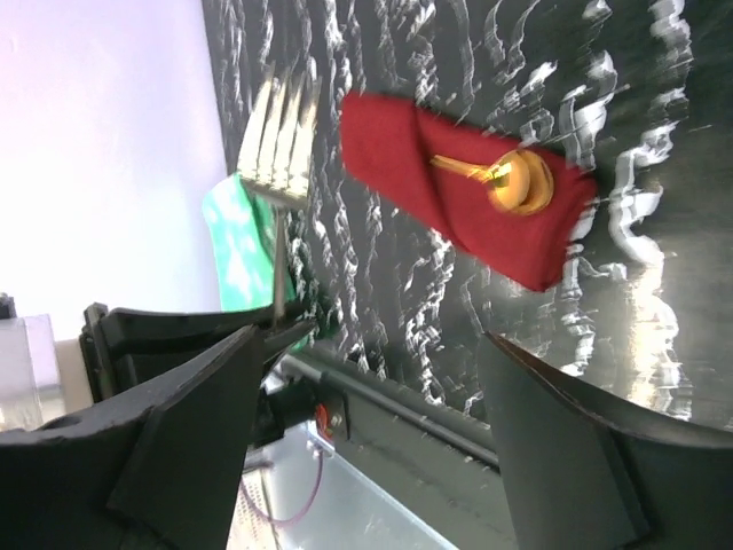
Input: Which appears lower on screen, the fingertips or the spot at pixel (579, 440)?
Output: the spot at pixel (579, 440)
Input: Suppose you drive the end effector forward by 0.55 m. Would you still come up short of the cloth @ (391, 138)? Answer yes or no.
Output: no
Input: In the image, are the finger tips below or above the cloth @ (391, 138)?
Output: below
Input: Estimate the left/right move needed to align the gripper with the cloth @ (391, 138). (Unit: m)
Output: right: 0.021 m
